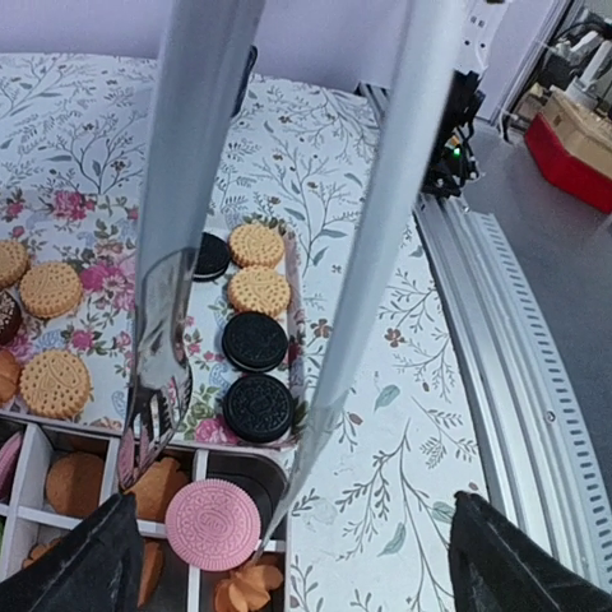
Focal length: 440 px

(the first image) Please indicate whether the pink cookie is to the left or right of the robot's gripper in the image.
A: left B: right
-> A
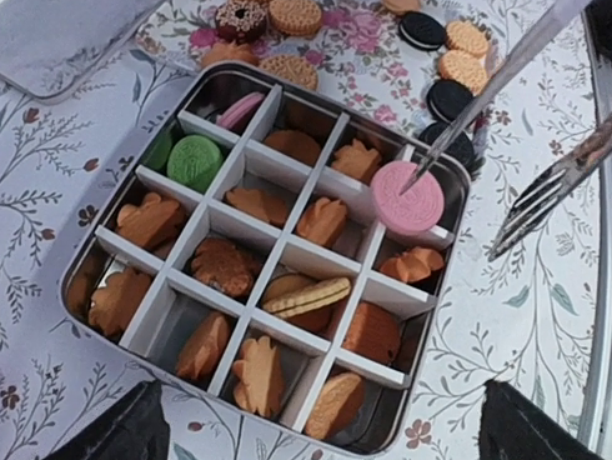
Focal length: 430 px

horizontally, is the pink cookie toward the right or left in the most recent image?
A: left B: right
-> B
